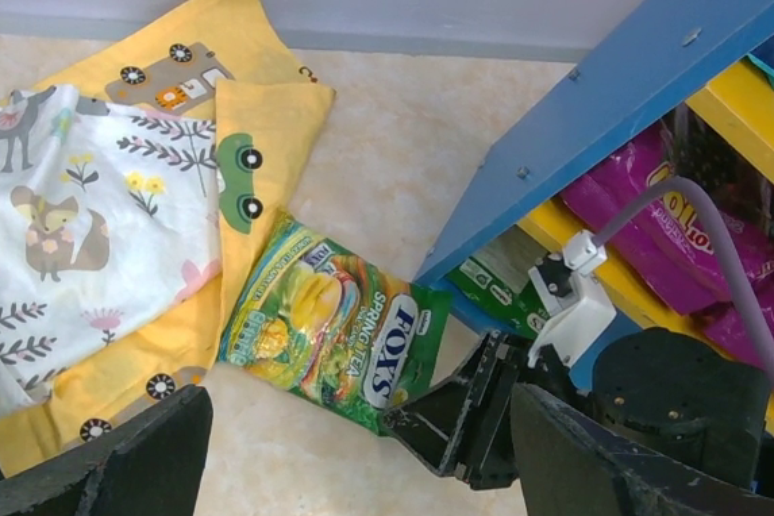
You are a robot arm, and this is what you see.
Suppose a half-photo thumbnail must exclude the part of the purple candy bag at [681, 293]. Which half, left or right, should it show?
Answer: left
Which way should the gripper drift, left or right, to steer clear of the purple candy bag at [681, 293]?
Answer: left
